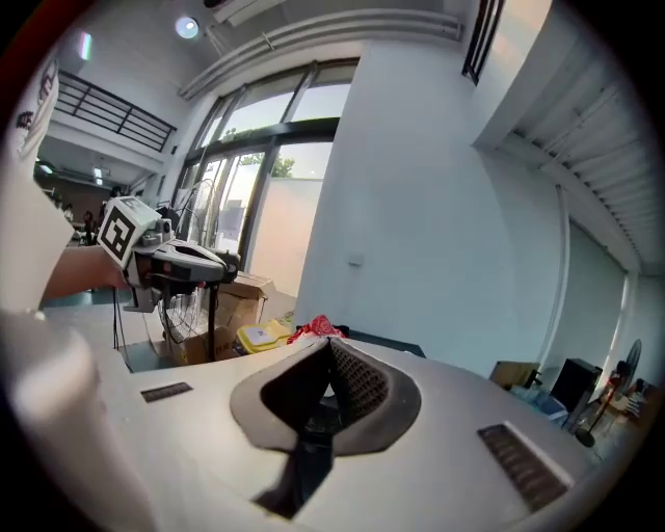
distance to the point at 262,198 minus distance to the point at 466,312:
0.862 m
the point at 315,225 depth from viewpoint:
1.164 m
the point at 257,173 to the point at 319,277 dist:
1.678 m
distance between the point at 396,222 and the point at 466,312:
0.800 m
